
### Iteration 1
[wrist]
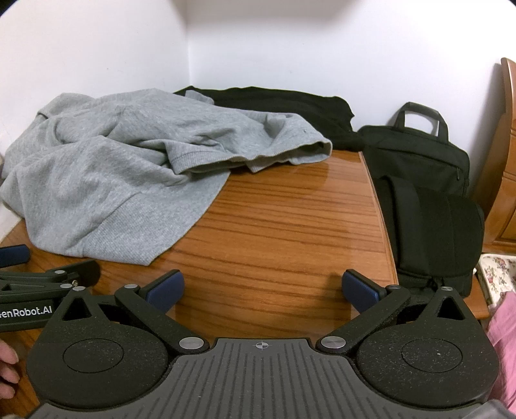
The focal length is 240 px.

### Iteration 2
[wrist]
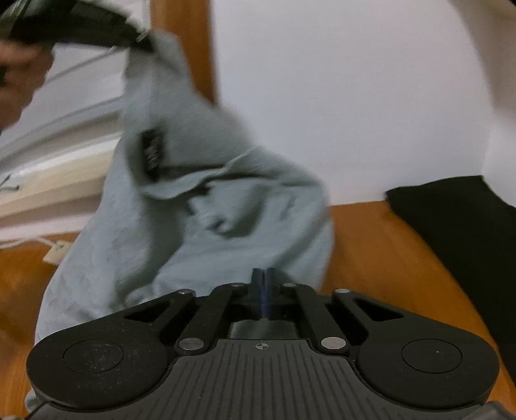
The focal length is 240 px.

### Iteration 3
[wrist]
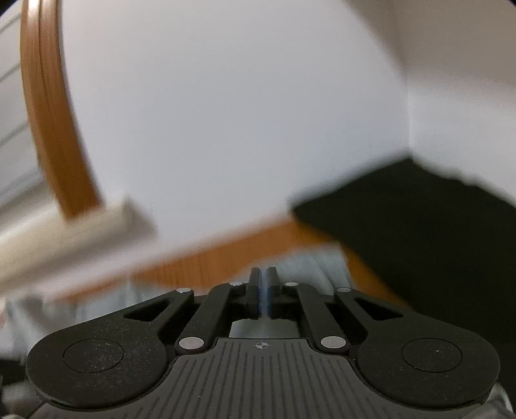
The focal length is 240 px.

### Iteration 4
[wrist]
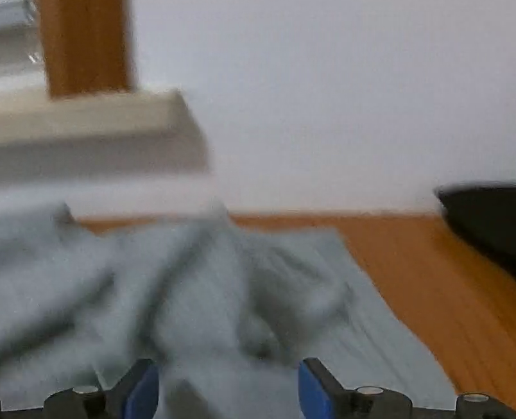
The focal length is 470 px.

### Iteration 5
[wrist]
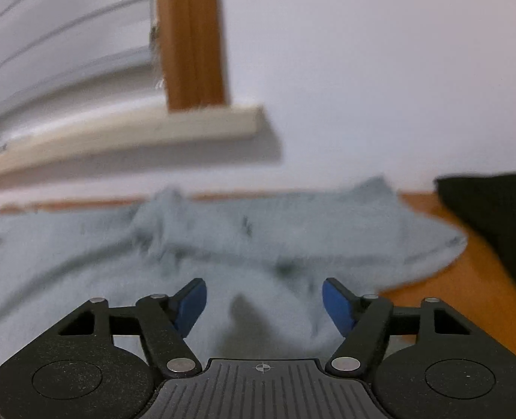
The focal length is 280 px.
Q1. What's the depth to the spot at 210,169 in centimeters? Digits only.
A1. 40

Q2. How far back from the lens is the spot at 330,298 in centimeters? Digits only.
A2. 11

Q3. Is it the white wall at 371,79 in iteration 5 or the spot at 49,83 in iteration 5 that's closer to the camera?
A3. white wall at 371,79 in iteration 5

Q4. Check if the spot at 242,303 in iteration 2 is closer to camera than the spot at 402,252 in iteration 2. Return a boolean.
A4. true

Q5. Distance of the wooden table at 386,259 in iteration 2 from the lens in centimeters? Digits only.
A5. 28

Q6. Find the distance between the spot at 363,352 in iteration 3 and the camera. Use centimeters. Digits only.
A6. 5

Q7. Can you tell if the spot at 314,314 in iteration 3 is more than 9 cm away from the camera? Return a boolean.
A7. false

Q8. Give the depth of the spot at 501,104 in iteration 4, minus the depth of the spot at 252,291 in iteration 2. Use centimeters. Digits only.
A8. 28

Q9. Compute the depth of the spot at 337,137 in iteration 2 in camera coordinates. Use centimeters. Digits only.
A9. 34

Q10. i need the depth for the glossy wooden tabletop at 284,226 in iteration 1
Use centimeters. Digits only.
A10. 20

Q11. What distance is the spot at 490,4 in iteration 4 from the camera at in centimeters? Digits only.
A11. 35

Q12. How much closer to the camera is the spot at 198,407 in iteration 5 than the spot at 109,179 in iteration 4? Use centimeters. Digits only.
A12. 34

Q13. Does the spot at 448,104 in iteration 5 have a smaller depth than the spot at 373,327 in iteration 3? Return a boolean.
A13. false

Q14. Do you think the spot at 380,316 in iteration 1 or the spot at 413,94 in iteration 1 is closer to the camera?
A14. spot at 380,316 in iteration 1

